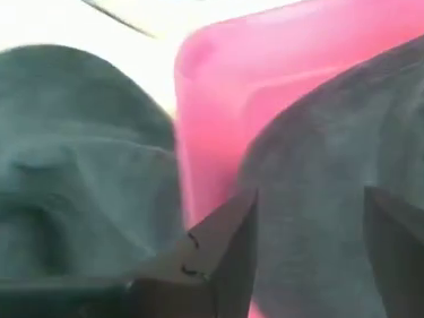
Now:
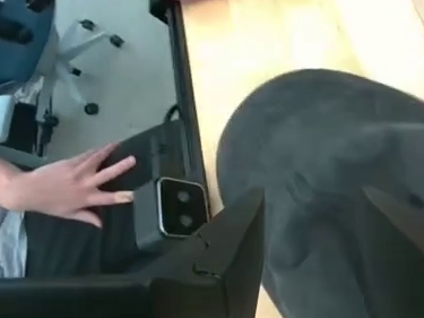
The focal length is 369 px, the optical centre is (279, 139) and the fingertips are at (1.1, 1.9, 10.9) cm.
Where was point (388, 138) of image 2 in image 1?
[66, 150]
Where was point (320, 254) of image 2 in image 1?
[7, 246]
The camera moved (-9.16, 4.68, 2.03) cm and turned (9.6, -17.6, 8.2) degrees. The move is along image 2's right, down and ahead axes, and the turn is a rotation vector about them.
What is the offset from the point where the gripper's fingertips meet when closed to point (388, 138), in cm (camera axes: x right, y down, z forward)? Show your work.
In image 1: (66, 150)
Lens distortion: small
Corrected for the turn = (66, 150) rotated by (-9.6, 17.6, -8.2) degrees = (202, 228)
Parallax in x = 202 - 388 = -186 px
Pixels from centre = 202 - 279 = -77 px
Depth = (focal length * move right - pixels from centre * move ahead) / parallax = (369 * (-9.16) - (-77) * 2.03) / (-186) = (-3380.04 - (-156.31)) / (-186) = -3223.73 / (-186) = 17.3 cm
Right of the camera = (x - centre x) * depth / focal length = (388 - 279) * 17.3 / 369 = 5.1 cm
Down from the camera = (y - centre y) * depth / focal length = (138 - 139) * 17.3 / 369 = 0.0 cm
From the fingertips = (right, down, depth) - fingertips = (5.1, 0.0, 17.3) - (1.1, 1.9, 10.9) = (4.0, -1.9, 6.4) cm
Is that point where the fingertips would close? no
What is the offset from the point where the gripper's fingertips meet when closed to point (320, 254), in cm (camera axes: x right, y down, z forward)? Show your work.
In image 1: (7, 246)
Lens distortion: small
Corrected for the turn = (7, 246) rotated by (-9.6, 17.6, -8.2) degrees = (161, 323)
Parallax in x = 161 - 320 = -159 px
Pixels from centre = 161 - 279 = -118 px
Depth = (focal length * move right - pixels from centre * move ahead) / parallax = (369 * (-9.16) - (-118) * 2.03) / (-159) = (-3380.04 - (-239.54)) / (-159) = -3140.5 / (-159) = 19.8 cm
Right of the camera = (x - centre x) * depth / focal length = (320 - 279) * 19.8 / 369 = 2.2 cm
Down from the camera = (y - centre y) * depth / focal length = (254 - 139) * 19.8 / 369 = 6.2 cm
From the fingertips = (right, down, depth) - fingertips = (2.2, 6.2, 19.8) - (1.1, 1.9, 10.9) = (1.1, 4.3, 8.9) cm
Is that point where the fingertips would close? no
